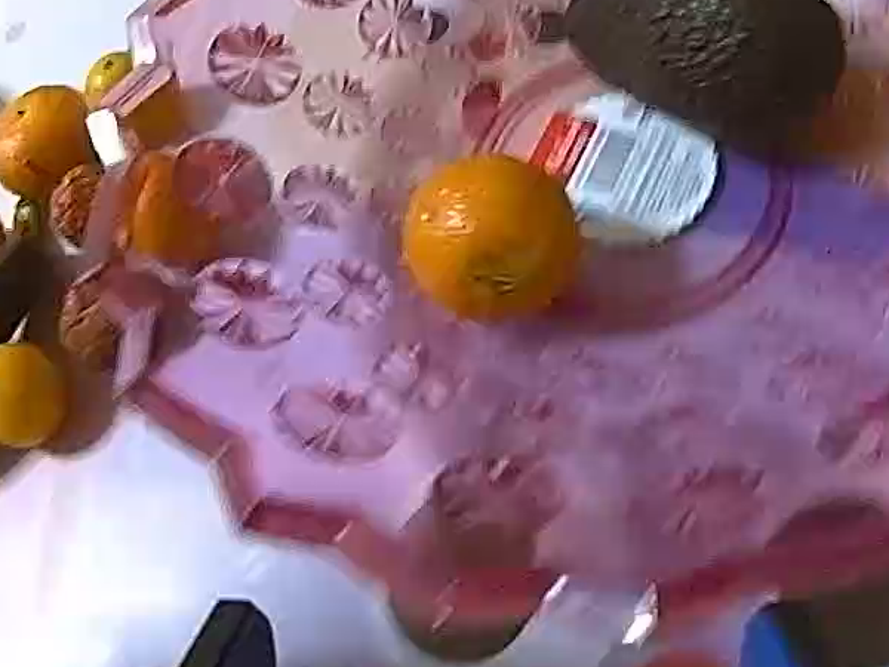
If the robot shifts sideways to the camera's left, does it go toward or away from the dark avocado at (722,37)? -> Away from
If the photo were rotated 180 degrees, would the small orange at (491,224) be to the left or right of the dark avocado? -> Right
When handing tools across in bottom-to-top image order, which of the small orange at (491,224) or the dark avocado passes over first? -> The small orange
